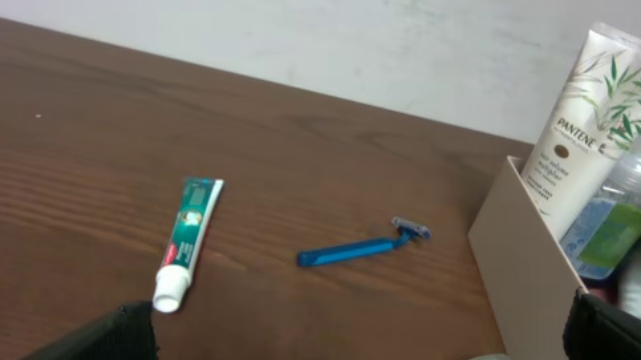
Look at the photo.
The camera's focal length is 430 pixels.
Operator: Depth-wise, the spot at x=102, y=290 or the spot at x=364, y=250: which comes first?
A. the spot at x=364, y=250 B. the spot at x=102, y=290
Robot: B.
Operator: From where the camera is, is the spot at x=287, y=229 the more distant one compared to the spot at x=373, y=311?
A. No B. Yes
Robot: B.
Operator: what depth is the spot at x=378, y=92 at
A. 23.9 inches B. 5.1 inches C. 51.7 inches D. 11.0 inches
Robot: A.
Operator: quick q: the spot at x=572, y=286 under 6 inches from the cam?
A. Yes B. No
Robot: B.
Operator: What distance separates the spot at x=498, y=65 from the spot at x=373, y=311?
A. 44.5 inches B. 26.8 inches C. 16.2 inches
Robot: C.
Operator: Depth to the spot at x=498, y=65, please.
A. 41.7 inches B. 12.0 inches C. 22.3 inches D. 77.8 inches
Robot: C.
